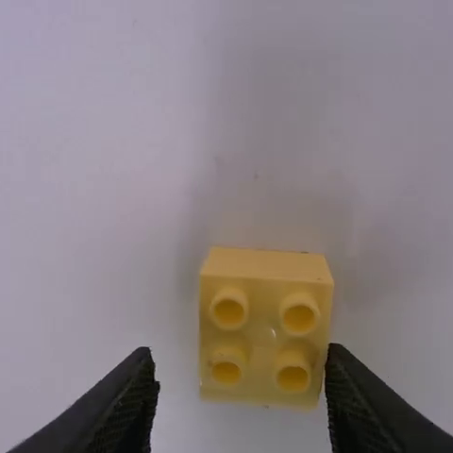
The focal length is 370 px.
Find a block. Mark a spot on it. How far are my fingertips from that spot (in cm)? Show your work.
Where the fingertips would meet: at (240, 366), depth ≈ 9.5 cm
Block: at (265, 299), depth ≈ 8.5 cm
Ahead = object depth − fingertip depth = 8.5 − 9.5 = -1.0 cm
Right of the fingertips ≈ 0.6 cm
Down from the fingertips ≈ -1.9 cm
Distance = √(ahead² + right² + down²) = √((-1.0)² + 0.6² + (-1.9)²) = 2.2 cm
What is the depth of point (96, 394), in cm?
6.8
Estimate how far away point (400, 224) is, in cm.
9.9
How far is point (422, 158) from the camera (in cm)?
9.3
